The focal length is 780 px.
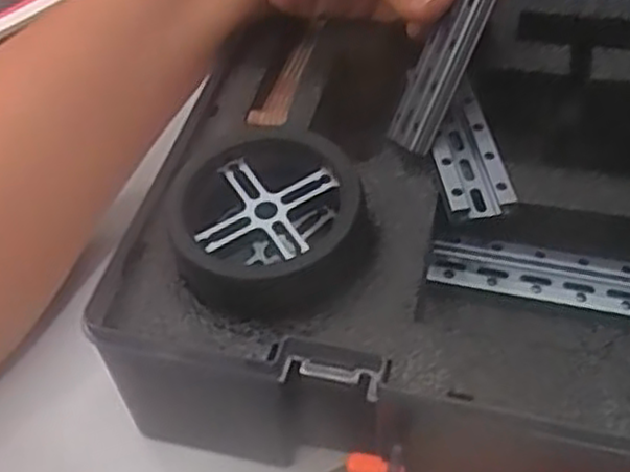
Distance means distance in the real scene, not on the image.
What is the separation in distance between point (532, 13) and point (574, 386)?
0.195 meters

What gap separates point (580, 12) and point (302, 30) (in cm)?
12.7

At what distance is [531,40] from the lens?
1.114 ft

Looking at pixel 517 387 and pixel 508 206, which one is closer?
pixel 517 387

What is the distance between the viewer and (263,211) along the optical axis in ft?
0.865

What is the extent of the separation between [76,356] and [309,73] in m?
0.154

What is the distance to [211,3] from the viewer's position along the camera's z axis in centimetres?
32.5

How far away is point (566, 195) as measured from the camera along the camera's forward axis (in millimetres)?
276

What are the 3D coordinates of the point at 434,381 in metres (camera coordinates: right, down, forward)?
(0.036, 0.044, 0.233)

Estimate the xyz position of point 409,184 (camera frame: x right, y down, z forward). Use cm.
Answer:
(3.5, -1.9, 28.8)

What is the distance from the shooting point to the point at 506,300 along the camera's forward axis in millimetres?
283

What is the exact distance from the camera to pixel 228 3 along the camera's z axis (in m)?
0.331

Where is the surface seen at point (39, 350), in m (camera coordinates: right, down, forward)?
(-0.113, 0.047, 0.322)

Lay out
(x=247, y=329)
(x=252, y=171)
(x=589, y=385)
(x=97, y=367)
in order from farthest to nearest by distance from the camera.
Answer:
(x=97, y=367) > (x=252, y=171) > (x=247, y=329) > (x=589, y=385)

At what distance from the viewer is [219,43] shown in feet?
1.104

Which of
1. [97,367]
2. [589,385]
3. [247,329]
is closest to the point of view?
[589,385]

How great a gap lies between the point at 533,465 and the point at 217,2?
8.64 inches

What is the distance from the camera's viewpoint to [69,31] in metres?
0.313

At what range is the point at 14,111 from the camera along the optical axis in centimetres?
30.1

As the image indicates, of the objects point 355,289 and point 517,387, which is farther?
point 355,289

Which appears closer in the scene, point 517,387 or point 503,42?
point 517,387

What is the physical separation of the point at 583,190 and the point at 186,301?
0.146m
